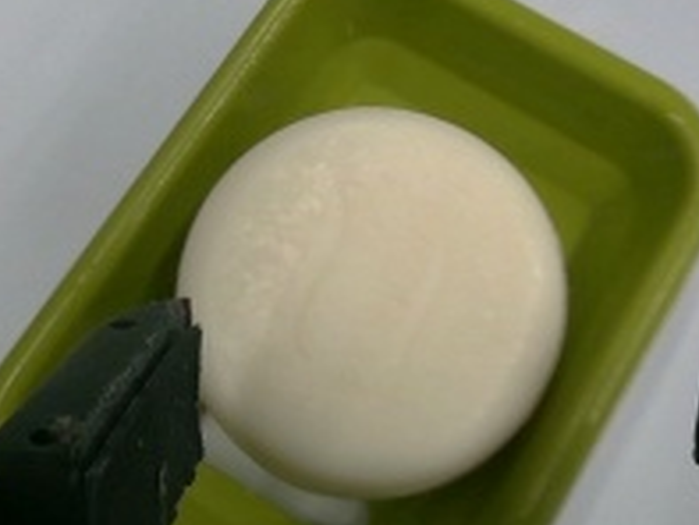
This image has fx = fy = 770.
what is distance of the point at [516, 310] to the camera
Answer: Roughly 12.5 cm from the viewpoint.
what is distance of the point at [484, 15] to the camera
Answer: Roughly 15.4 cm from the viewpoint.
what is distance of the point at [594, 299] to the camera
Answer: Roughly 14.5 cm from the viewpoint.
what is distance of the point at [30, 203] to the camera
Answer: Roughly 18.3 cm from the viewpoint.
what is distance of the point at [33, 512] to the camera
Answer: Roughly 6.6 cm from the viewpoint.
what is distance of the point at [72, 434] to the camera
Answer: Roughly 6.7 cm from the viewpoint.
